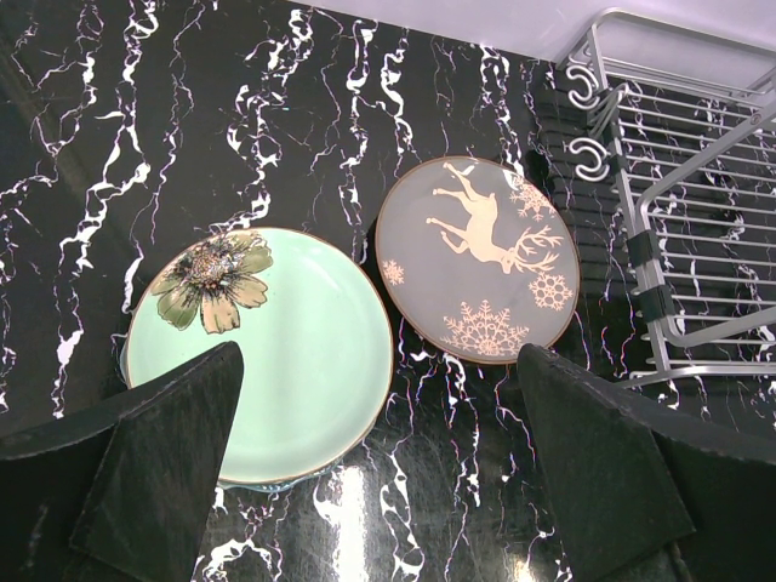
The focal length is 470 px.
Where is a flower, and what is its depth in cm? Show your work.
Position in the image: (211, 275)
Edge pixels: (157, 305), (263, 270)
Size in pixels = √((263 − 157)² + (305 − 270)²) = 112 px
True size ≈ 8.5 cm
Depth = focal length × true size / size in pixels = 470 × 8.5 / 112 = 35.7 cm
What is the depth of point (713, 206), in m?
0.599
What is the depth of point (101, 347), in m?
0.365
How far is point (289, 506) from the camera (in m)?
0.367
